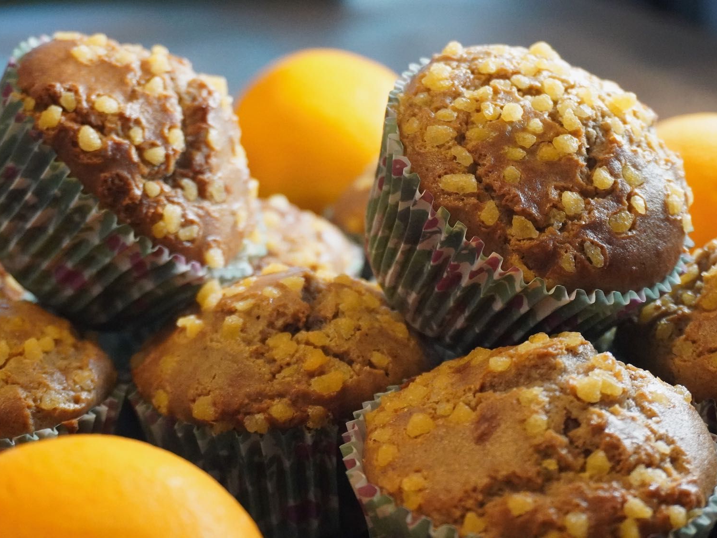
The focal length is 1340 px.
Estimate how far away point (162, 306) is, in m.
0.335
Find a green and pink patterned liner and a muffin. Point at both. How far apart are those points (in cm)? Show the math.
Green and pink patterned liner: pixel (469, 271), depth ≈ 29.8 cm
Muffin: pixel (521, 197), depth ≈ 29.0 cm
Gap across the image ≈ 1.9 cm
Depth gap = 29.8 - 29.0 = 0.8 cm
Distance = √(gap across the image² + depth gap²) = √(1.9² + 0.8²) = 2.1 cm
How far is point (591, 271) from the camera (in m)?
0.292
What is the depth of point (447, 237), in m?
0.297
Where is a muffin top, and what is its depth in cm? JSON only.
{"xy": [276, 354], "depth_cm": 30.4}
